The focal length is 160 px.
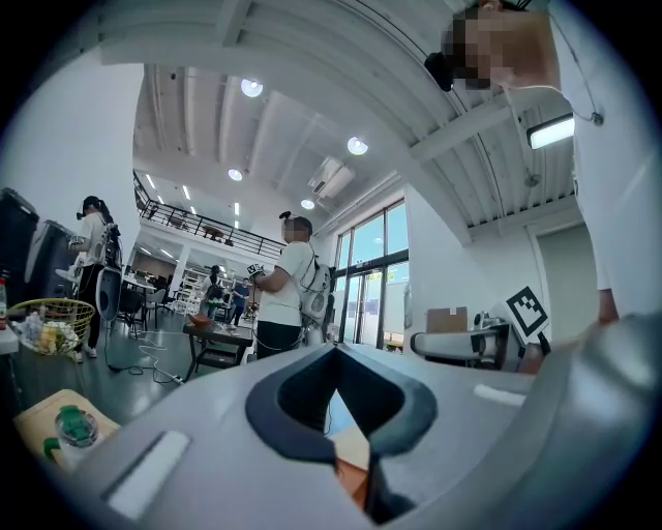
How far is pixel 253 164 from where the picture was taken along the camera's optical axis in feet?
16.919

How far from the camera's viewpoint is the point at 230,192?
557.0cm

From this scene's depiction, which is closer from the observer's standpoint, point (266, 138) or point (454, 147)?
point (454, 147)

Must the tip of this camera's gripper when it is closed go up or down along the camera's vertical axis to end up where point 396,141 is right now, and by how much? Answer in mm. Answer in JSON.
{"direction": "up", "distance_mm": 1187}

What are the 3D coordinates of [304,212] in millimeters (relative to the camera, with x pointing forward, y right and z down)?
(7033, -1273, -2518)

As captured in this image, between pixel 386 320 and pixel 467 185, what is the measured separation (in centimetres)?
331.1

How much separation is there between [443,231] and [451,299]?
4.408 feet

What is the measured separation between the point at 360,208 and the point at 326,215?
2265 mm

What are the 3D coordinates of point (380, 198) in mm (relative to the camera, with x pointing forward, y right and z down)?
(4460, 1478, -2096)

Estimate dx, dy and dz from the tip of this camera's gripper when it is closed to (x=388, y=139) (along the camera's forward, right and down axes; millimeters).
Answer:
(978, 480, -1154)

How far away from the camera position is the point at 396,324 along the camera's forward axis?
11.308 feet

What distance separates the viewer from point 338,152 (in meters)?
4.400

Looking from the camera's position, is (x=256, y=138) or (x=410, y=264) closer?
(x=410, y=264)

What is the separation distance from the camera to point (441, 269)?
2.576 metres

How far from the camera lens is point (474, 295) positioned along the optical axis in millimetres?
1966

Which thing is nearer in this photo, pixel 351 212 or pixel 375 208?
pixel 375 208

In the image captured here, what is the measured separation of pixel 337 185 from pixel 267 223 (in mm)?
3322

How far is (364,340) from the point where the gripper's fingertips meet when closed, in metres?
4.574

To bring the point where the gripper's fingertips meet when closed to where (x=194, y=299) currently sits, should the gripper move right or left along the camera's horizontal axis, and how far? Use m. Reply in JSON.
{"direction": "left", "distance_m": 4.512}

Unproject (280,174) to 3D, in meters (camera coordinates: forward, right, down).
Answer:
(5.651, -2.069, -3.743)

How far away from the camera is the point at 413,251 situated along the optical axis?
10.482 ft

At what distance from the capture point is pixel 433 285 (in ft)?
8.592

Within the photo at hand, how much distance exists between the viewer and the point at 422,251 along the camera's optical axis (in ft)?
9.862

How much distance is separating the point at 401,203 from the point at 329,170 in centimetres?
242.6

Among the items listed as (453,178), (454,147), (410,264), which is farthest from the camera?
(410,264)

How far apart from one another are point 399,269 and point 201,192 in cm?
795.5

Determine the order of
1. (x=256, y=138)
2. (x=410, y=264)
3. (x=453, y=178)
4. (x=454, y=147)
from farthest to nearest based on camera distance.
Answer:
1. (x=256, y=138)
2. (x=410, y=264)
3. (x=453, y=178)
4. (x=454, y=147)
